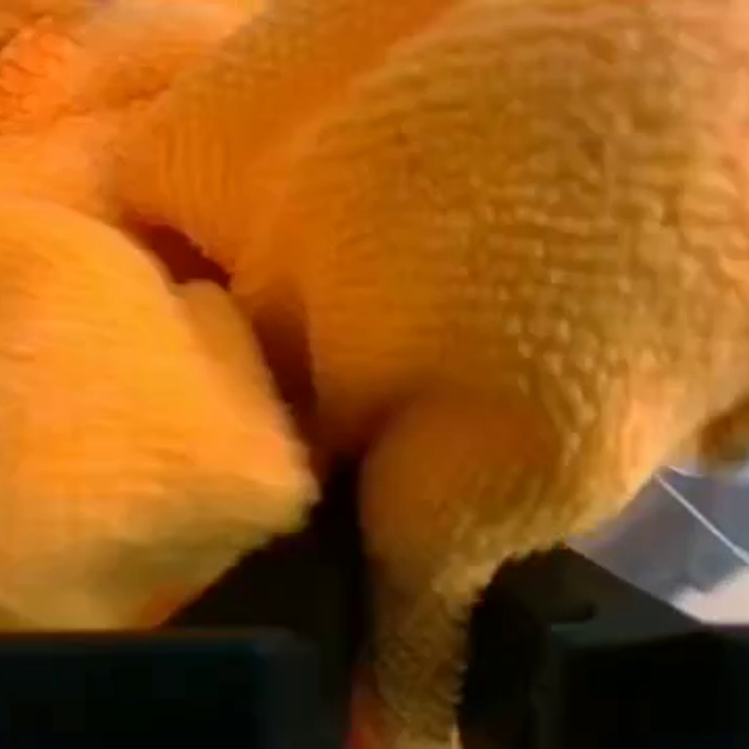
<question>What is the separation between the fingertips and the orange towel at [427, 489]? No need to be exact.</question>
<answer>4 centimetres</answer>
